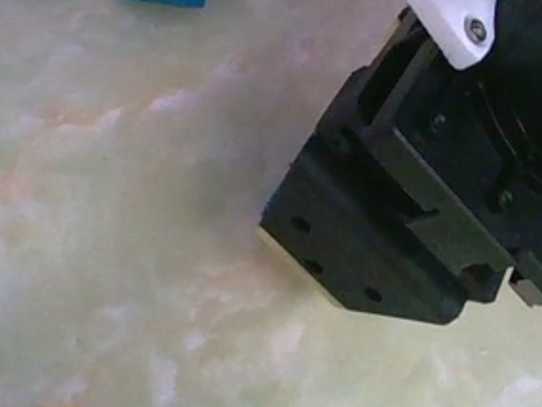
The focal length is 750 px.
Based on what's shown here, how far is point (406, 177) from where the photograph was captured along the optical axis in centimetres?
15.1

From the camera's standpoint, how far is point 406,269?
7.20 inches

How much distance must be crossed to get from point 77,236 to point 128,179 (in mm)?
24

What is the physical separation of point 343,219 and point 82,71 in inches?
4.68

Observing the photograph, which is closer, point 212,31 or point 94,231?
point 94,231

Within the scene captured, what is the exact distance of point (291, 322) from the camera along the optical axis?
237mm

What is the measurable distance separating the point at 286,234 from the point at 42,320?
0.07 meters

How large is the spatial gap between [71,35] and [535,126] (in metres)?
0.17

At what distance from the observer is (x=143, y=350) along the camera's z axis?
0.732ft

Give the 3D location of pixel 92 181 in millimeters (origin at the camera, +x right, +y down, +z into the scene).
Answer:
(-55, -7, 240)

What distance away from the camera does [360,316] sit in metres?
0.24

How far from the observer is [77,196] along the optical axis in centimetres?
23.7

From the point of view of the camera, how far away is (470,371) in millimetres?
244

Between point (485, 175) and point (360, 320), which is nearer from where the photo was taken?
point (485, 175)

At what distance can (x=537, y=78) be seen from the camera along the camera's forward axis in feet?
0.49

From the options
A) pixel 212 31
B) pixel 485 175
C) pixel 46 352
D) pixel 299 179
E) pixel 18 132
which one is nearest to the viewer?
pixel 485 175

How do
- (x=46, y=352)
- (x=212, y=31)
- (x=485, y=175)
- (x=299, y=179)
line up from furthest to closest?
(x=212, y=31), (x=46, y=352), (x=299, y=179), (x=485, y=175)

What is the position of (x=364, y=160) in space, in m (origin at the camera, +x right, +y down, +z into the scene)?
(0.022, -0.010, 0.175)

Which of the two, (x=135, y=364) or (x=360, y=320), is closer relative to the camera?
(x=135, y=364)

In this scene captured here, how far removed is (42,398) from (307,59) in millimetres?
146

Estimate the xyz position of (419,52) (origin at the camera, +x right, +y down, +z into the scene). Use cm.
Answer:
(3.2, -3.3, 15.7)

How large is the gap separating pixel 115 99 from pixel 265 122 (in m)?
0.05

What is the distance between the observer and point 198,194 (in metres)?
0.25
